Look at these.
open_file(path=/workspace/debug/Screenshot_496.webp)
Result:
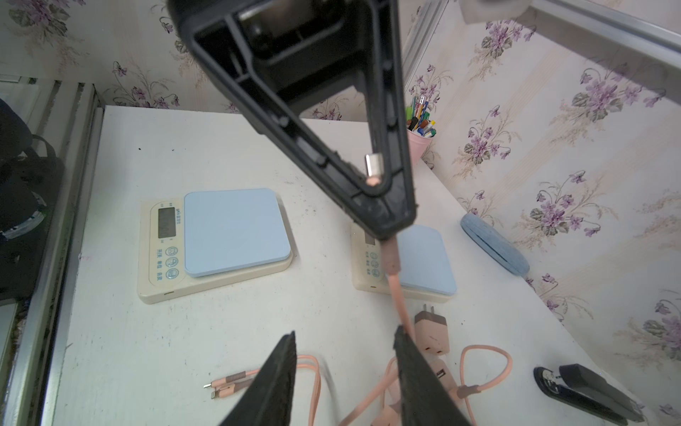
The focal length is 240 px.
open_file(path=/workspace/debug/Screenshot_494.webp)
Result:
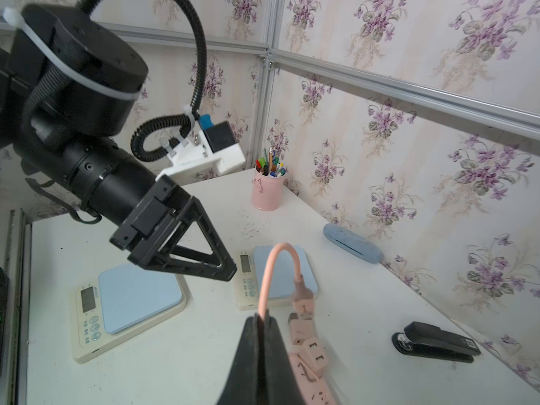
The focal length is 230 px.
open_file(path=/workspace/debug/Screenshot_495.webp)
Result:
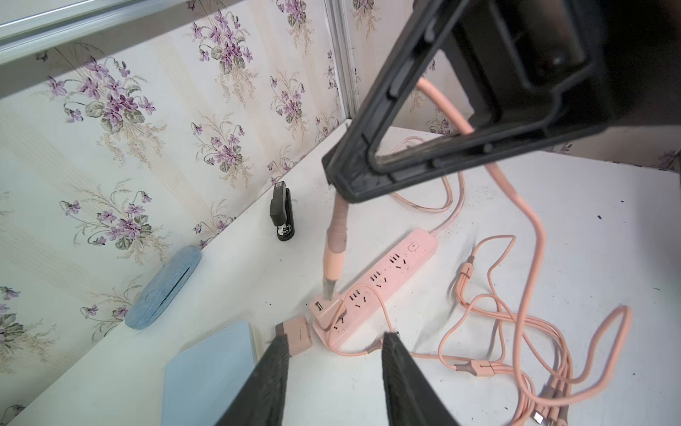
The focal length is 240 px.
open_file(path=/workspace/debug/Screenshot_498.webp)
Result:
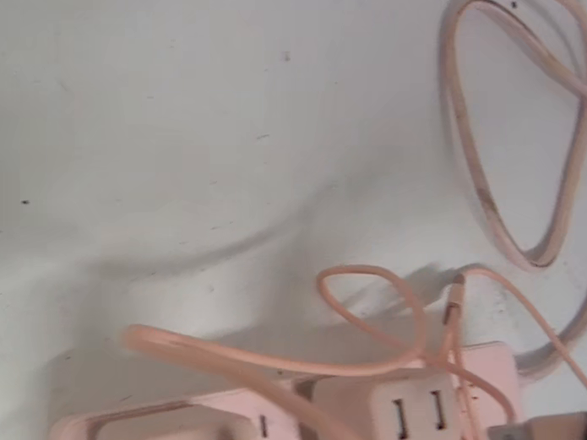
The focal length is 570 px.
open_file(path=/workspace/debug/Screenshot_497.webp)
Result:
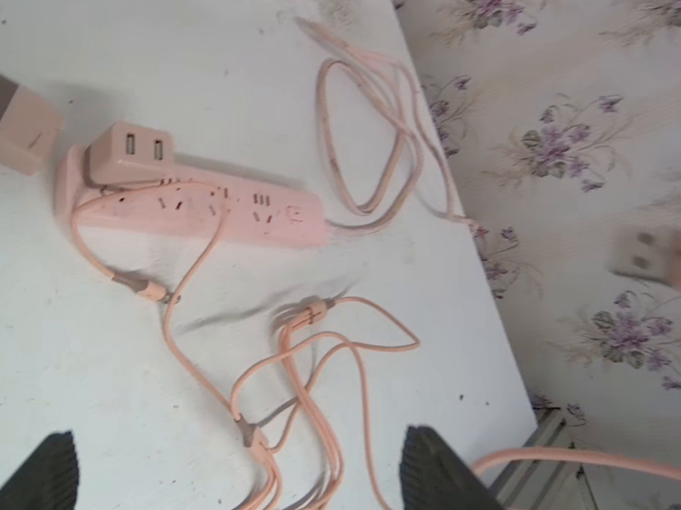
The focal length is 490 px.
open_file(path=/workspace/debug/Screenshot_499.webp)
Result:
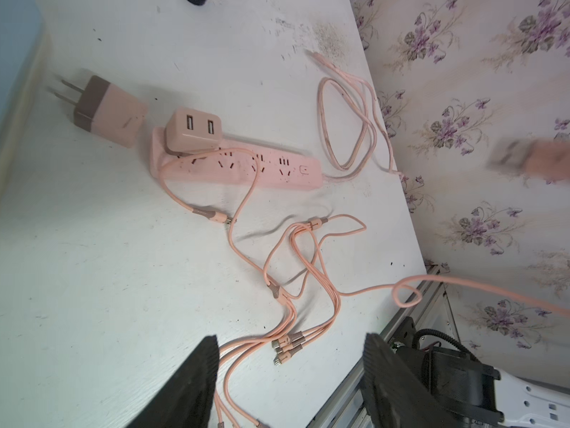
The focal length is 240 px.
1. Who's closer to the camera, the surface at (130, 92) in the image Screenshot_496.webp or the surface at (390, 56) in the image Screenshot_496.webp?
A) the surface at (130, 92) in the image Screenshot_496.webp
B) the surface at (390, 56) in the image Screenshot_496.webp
B
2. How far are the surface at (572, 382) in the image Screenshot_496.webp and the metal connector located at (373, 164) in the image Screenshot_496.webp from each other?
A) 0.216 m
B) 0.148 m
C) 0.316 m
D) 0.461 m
D
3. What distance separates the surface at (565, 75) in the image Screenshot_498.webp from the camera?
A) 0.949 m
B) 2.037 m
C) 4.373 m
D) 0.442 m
D
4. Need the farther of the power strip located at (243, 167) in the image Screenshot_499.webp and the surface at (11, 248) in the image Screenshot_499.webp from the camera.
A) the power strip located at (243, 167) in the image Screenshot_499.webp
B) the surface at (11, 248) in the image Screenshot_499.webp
A
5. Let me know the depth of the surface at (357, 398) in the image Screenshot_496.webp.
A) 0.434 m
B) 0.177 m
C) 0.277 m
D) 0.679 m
C
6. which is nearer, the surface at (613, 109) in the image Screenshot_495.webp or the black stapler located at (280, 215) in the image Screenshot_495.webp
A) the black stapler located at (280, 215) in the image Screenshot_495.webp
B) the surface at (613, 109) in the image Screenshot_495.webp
B
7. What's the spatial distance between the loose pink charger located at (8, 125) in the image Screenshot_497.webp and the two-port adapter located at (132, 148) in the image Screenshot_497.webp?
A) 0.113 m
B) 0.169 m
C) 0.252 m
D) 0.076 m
D
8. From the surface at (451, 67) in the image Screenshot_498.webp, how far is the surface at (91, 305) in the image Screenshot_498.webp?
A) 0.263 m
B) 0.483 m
A
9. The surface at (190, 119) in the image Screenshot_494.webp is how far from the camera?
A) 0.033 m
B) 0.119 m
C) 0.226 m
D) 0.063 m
C
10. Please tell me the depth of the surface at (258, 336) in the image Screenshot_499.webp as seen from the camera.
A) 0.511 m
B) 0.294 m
B
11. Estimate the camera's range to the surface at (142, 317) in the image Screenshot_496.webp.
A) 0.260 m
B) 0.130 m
A
